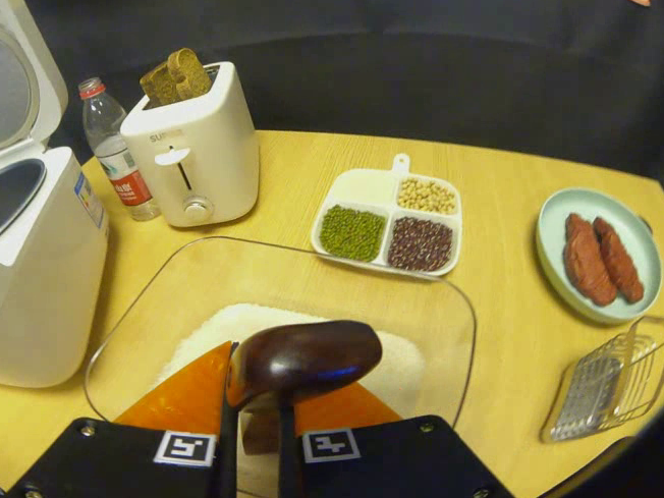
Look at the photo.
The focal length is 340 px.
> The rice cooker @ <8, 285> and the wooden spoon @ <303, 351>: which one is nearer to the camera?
Looking at the rice cooker @ <8, 285> and the wooden spoon @ <303, 351>, the camera sits closer to the wooden spoon.
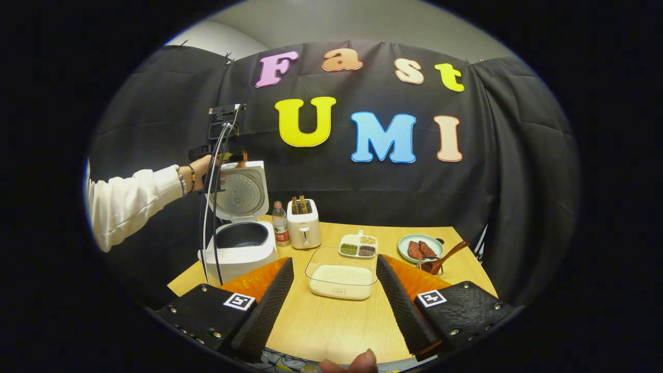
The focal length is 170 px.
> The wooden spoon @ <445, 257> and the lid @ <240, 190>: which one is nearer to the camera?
Looking at the wooden spoon @ <445, 257> and the lid @ <240, 190>, the camera sits closer to the wooden spoon.
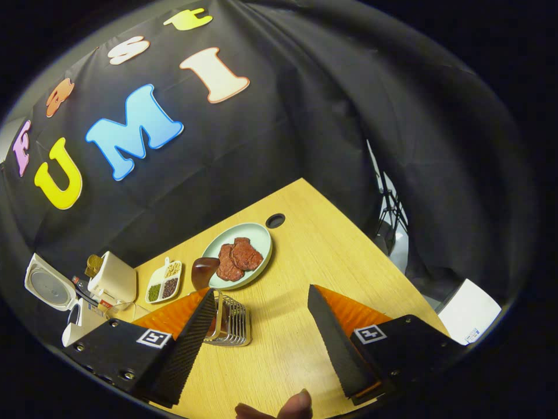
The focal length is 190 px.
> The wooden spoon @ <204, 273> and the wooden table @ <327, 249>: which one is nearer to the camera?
Looking at the wooden spoon @ <204, 273> and the wooden table @ <327, 249>, the camera sits closer to the wooden spoon.
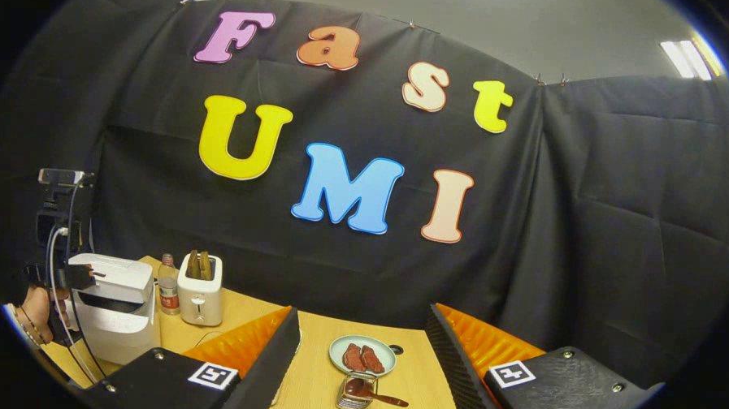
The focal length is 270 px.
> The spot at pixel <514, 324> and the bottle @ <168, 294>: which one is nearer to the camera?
Looking at the spot at pixel <514, 324> and the bottle @ <168, 294>, the camera sits closer to the bottle @ <168, 294>.
